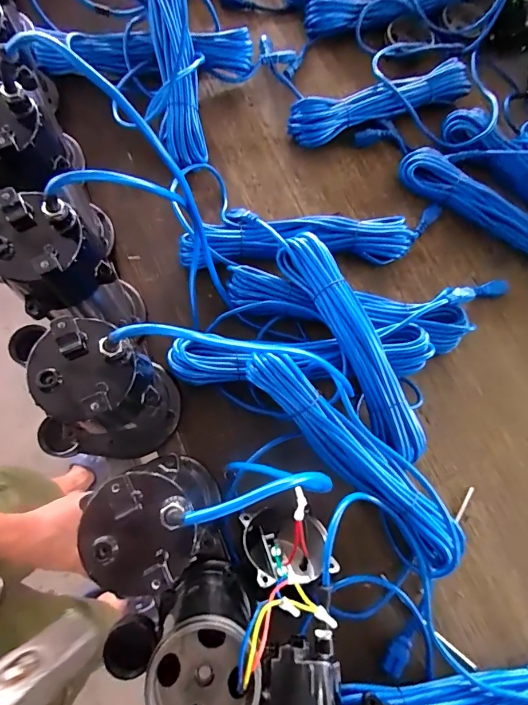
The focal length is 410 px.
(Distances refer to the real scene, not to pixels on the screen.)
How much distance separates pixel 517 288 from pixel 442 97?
0.383 m

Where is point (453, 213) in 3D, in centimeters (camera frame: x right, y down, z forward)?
(32.0, -23.4, 69.5)

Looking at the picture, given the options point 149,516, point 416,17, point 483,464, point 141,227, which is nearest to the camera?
point 149,516

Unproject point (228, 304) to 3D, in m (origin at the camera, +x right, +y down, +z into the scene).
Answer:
(-0.051, -0.069, 0.587)

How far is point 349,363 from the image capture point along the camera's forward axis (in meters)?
0.562

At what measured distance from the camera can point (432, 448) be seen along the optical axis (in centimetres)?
59.2

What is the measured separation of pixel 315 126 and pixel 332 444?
51.5 centimetres

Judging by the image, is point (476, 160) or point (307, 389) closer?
point (307, 389)

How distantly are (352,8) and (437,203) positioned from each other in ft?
1.385

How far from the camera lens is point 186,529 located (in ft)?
1.015

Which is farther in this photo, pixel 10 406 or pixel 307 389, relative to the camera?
pixel 10 406

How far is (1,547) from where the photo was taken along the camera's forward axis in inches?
15.99

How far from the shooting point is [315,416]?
0.498 metres

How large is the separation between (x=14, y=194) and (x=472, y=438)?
0.624 metres

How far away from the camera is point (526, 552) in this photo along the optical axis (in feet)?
1.901

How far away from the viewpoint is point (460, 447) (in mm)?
590

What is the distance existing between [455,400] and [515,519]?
18.1 cm

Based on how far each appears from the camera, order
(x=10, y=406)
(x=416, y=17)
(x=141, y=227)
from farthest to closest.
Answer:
(x=10, y=406) > (x=416, y=17) > (x=141, y=227)

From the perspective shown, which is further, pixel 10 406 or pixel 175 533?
pixel 10 406

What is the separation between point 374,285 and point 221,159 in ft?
1.117

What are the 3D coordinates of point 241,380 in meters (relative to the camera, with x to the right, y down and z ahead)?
(-0.031, 0.039, 0.573)

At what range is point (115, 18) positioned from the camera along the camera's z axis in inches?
27.08

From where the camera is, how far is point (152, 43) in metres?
0.688
